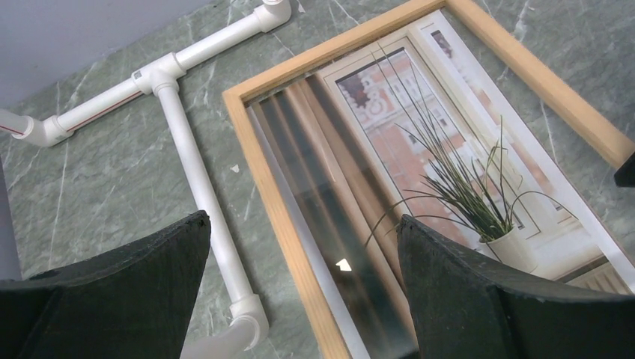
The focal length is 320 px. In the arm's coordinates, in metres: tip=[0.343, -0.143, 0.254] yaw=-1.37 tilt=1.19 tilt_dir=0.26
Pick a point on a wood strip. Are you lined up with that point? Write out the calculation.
Wood strip: at (607, 140)
Where the gripper would land if lowered vertically: (339, 256)
Error right in the picture ≈ 0.254 m
Error up in the picture ≈ 0.101 m
Picture right, in the arm's axes = (cos(yaw), sin(yaw)) = (cos(-1.37), sin(-1.37)) = (0.199, -0.980)
Picture up, in the arm's axes = (-sin(yaw), cos(yaw)) = (0.980, 0.199)
Move = error right · picture right + error up · picture up = 0.254 · (0.199, -0.980) + 0.101 · (0.980, 0.199) = (0.150, -0.229) m
New position = tip + move = (0.343, -0.143) + (0.150, -0.229) = (0.493, -0.372) m
Distance to move = √(0.150² + (-0.229)²) = 0.274 m
Lined up (within 0.02 m)? 0.274 ≥ 0.02, so no
